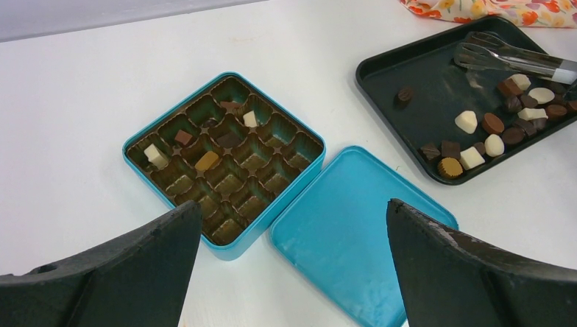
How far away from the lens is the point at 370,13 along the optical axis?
59.5 centimetres

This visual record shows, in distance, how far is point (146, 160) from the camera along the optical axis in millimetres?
390

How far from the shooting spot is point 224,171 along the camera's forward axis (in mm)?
416

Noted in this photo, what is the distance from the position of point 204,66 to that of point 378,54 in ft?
0.965

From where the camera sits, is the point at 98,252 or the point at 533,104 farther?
the point at 533,104

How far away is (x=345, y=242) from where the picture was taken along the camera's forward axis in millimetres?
389

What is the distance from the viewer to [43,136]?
44.5 cm

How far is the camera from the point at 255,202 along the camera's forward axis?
40.6 centimetres

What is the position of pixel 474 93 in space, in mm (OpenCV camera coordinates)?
(307, -115, 514)

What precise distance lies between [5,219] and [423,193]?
523 mm

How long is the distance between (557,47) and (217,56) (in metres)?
0.627

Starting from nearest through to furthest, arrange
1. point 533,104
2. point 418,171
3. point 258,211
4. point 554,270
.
1. point 554,270
2. point 258,211
3. point 418,171
4. point 533,104

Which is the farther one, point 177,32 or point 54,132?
point 177,32

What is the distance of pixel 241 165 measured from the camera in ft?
1.340

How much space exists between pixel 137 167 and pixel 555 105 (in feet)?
2.041

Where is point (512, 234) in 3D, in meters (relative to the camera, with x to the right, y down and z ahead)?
(0.295, 0.093, 0.406)

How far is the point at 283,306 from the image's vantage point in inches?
13.98

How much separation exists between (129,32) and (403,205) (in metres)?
0.572

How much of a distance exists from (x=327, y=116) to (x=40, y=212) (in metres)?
0.396

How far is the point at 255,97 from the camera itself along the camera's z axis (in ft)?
1.413

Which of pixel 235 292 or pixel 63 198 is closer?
pixel 235 292

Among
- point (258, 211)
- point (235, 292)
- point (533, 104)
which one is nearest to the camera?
point (235, 292)

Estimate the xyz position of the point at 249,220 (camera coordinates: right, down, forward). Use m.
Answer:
(-0.048, 0.070, 0.389)
